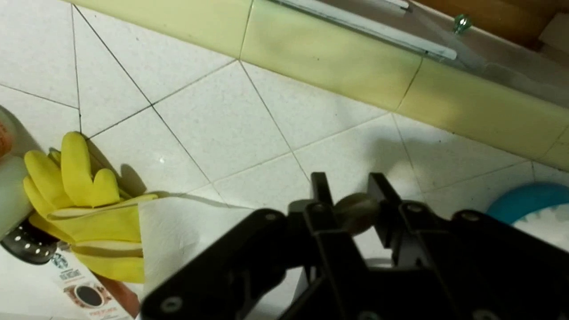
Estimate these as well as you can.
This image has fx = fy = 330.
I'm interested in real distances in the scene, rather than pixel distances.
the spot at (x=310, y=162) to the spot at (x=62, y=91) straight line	27.0 cm
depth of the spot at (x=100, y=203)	36.4 cm
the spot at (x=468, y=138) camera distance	32.4 cm
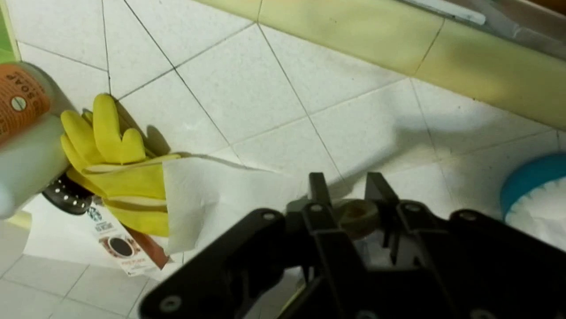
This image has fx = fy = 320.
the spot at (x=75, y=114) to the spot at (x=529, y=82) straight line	48.1 cm
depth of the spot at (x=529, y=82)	28.9 cm
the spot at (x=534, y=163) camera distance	33.2 cm
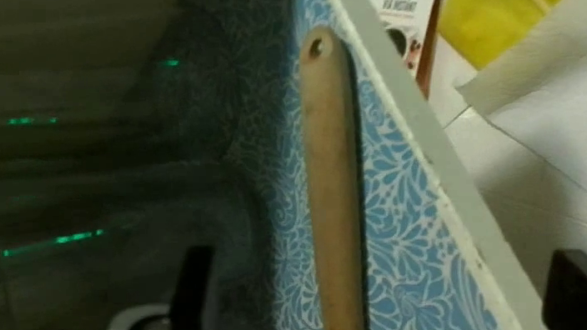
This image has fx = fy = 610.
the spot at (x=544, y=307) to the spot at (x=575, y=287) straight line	1.8 cm
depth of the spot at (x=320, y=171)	25.8 cm
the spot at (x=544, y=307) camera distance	16.3 cm
